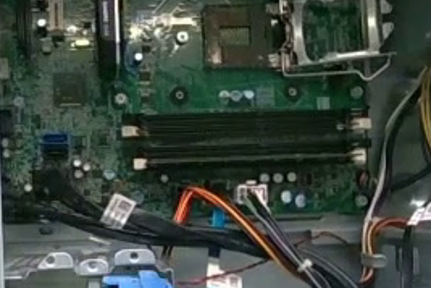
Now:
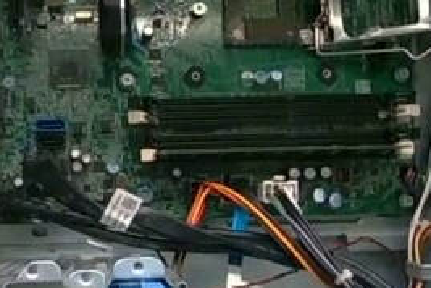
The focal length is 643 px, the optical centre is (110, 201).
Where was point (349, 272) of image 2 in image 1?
[309, 262]
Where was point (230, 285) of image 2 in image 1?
[210, 274]
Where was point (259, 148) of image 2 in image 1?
[234, 156]
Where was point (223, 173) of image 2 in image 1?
[204, 179]
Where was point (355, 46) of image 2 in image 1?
[316, 68]
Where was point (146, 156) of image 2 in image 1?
[137, 164]
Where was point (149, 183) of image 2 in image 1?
[140, 188]
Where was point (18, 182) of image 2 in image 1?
[28, 187]
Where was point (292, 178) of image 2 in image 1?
[263, 182]
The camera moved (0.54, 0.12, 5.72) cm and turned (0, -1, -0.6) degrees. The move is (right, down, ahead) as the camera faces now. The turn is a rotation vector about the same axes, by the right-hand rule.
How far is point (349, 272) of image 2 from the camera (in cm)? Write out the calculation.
Same point in image 1: (309, 262)
Lens distortion: small
Without the rotation = (309, 262) rotated by (0, 1, 0.6) degrees = (321, 264)
Disparity in x = 321 - 349 = -28 px
Pixels from centre = 321 - 110 = 211 px
Depth = (focal length * move right - pixels from centre * move ahead) / disparity = (643 * 0.54 - 211 * 5.72) / (-28) = (347.22 - 1206.92) / (-28) = -859.7 / (-28) = 30.7 cm
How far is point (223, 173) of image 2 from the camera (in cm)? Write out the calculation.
Same point in image 1: (204, 179)
Lens distortion: small
Without the rotation = (204, 179) rotated by (0, 1, 0.6) degrees = (216, 180)
Disparity in x = 216 - 223 = -7 px, too small to triangulate
Depth by eye ~ 35.4 cm
